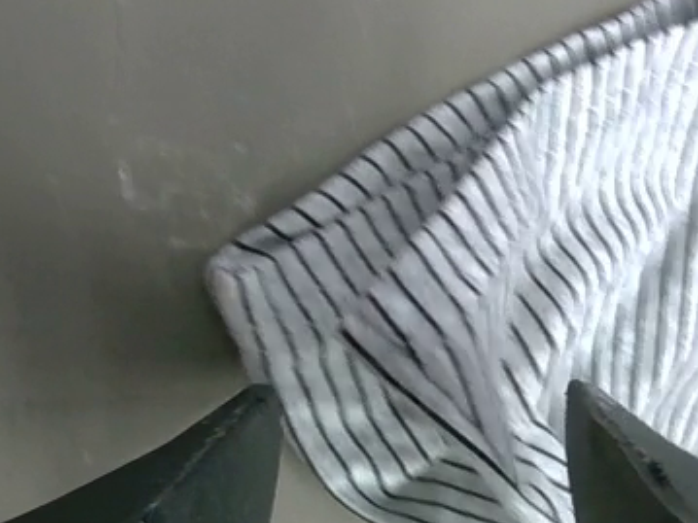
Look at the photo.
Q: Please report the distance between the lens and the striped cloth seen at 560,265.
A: About 185 mm.
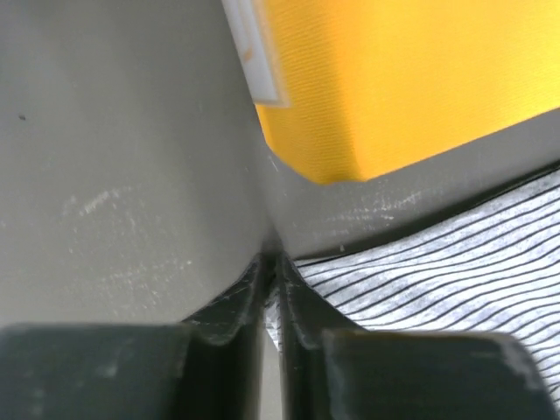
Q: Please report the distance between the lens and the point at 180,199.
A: About 141 mm.
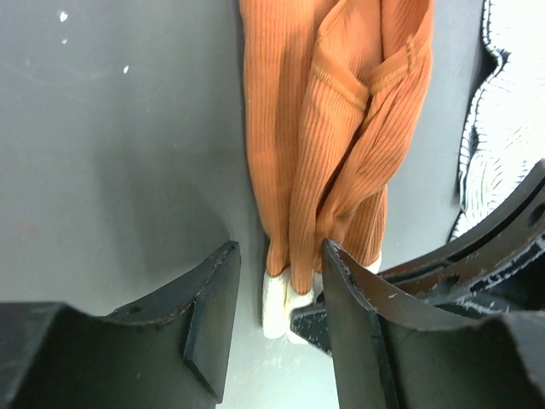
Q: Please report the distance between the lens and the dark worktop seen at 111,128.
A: About 112 mm.
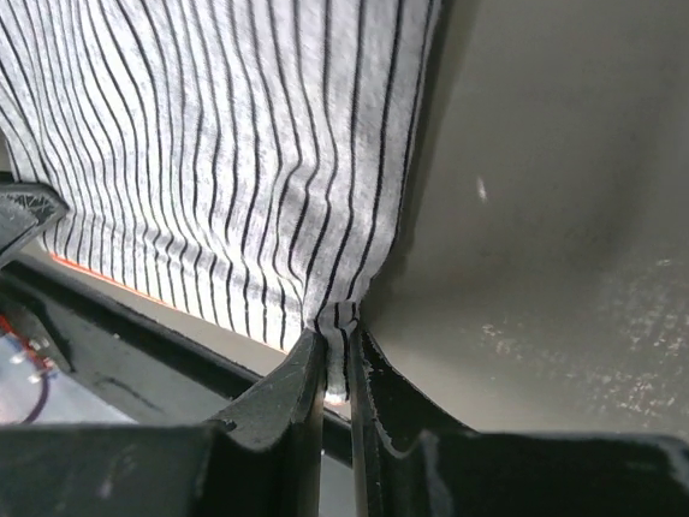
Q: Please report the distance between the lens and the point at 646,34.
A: About 72 mm.
